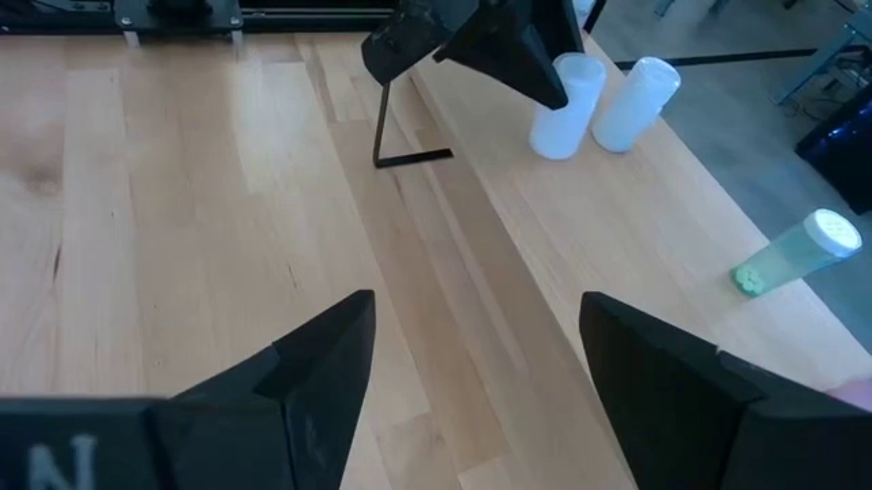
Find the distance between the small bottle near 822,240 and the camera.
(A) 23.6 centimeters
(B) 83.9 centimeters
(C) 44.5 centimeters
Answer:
(A) 23.6 centimeters
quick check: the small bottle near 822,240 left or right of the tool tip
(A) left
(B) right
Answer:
(B) right
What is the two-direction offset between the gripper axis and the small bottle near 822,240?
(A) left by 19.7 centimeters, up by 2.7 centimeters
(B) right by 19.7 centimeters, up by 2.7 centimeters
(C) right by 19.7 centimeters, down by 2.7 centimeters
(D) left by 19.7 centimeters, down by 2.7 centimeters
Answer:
(C) right by 19.7 centimeters, down by 2.7 centimeters
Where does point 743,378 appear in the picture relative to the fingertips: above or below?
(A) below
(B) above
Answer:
(A) below
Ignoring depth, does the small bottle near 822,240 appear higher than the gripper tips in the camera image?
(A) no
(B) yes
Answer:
(B) yes
